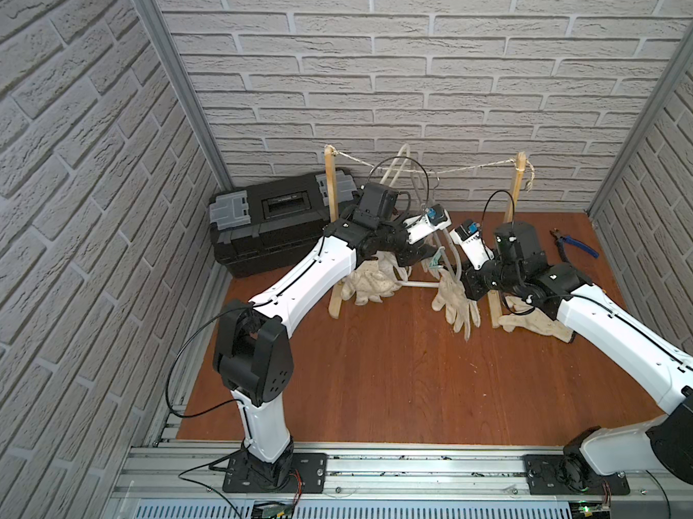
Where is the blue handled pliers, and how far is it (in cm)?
(560, 241), 113.9 cm
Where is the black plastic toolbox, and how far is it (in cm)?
(264, 230), 95.0 cm
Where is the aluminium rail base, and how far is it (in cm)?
(436, 497), 73.2 cm
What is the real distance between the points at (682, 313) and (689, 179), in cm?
31.5
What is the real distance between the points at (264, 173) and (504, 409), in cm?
94.4
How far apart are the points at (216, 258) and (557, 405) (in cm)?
91.3
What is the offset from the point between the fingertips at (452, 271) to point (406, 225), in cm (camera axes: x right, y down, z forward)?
-10.0, -9.7, -5.5
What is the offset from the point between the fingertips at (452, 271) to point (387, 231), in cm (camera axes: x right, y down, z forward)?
-13.8, -8.2, -9.2
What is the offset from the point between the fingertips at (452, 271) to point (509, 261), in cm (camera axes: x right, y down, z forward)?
7.1, -2.8, -17.8
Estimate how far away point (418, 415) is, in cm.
83.0
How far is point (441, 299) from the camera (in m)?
0.921
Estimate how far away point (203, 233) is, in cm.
103.9
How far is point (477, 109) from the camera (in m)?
0.996
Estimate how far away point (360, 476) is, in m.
0.766
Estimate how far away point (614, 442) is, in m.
0.574
